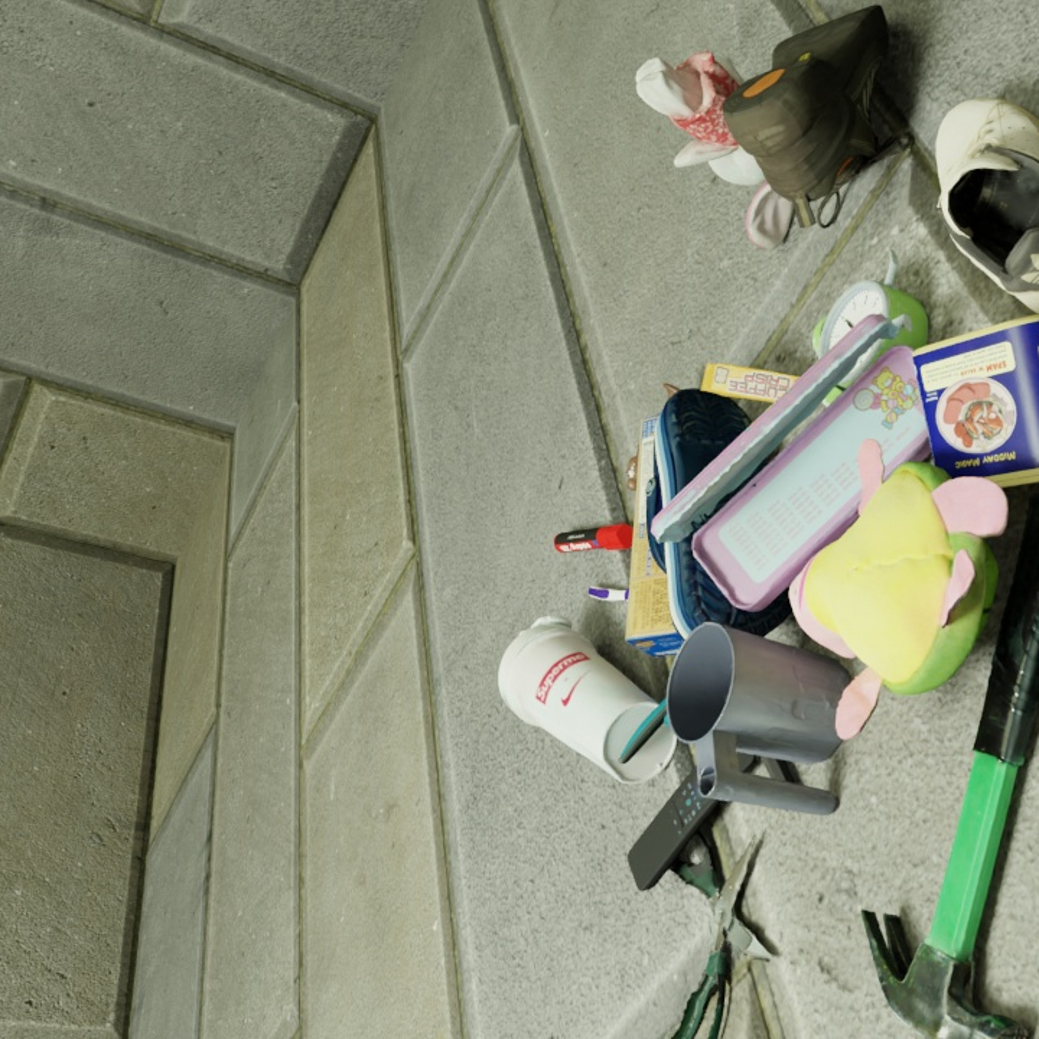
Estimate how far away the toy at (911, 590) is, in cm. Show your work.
Edges: (979, 476), (844, 740)
Physical size across the line of sight ≈ 18.2 cm
Size in pixels = √((979 − 844)² + (740 − 476)²) = 297 px
Focal length ≈ 1320 px
Depth = focal length × physical size ÷ size in pixels = 1320 × 18.2 ÷ 297 = 80.9 cm
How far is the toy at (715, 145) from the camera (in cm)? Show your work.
Edges: (664, 61), (762, 249)
Physical size across the line of sight ≈ 17.5 cm
Size in pixels = √((762 − 664)² + (249 − 61)²) = 212 px
Depth = focal length × physical size ÷ size in pixels = 1320 × 17.5 ÷ 212 = 109.0 cm
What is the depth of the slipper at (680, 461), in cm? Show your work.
Edges: (688, 389), (737, 629)
Physical size across the line of sight ≈ 19.3 cm
Size in pixels = √((737 − 688)² + (629 − 389)²) = 245 px
Depth = focal length × physical size ÷ size in pixels = 1320 × 19.3 ÷ 245 = 104.0 cm
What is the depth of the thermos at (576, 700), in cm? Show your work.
Edges: (514, 638), (660, 773)
Physical size across the line of sight ≈ 17.6 cm
Size in pixels = √((660 − 514)² + (773 − 638)²) = 199 px
Depth = focal length × physical size ÷ size in pixels = 1320 × 17.6 ÷ 199 = 116.7 cm
